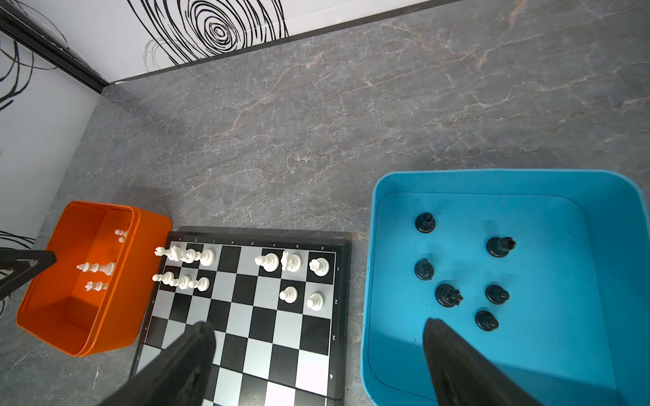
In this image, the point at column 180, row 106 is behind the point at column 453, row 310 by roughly 0.25 m.
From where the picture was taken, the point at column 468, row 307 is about 0.21 m away.
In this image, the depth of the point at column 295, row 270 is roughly 0.25 m.
